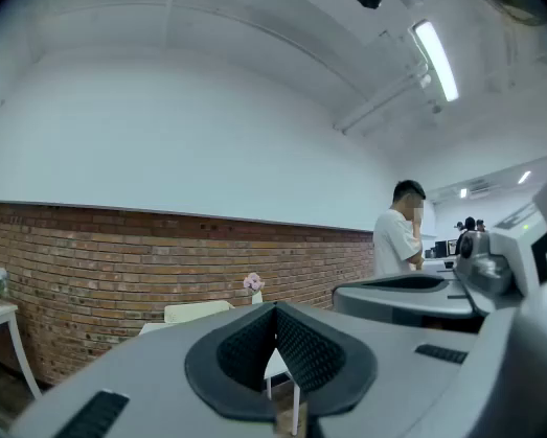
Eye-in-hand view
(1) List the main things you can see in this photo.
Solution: Brick wall, person, flowers, pale chair, ceiling light, grey and black equipment
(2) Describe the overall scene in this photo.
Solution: This is a wide-angle indoor view of a room whose wall is white on top and brick below. Grey and black equipment fills the foreground, and a person in a white shirt stands on the right. Pale furniture and some flowers are near the brick wall, and a bright light is on the ceiling.
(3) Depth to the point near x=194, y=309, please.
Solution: 76 cm
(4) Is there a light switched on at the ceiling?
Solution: Yes, a bright long light is on at the ceiling.
